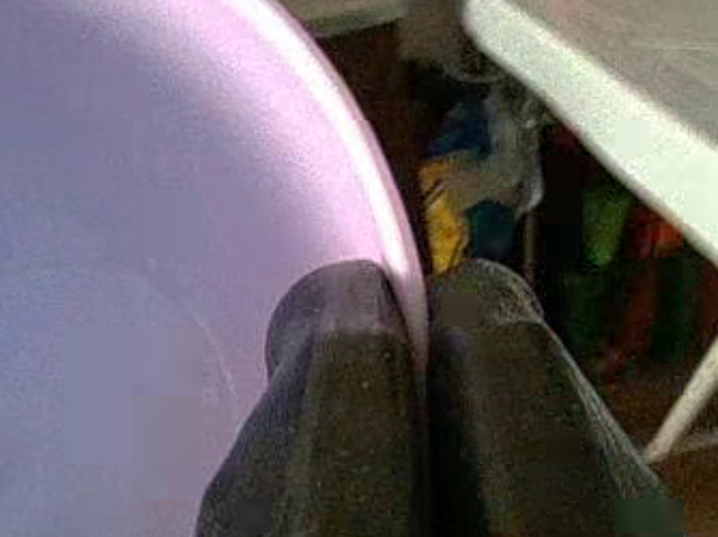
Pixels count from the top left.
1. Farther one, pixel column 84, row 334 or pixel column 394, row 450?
pixel column 84, row 334
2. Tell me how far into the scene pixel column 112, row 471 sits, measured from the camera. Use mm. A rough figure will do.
131 millimeters
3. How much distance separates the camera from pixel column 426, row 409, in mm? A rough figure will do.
77 millimeters
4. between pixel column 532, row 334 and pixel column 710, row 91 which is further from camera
pixel column 710, row 91
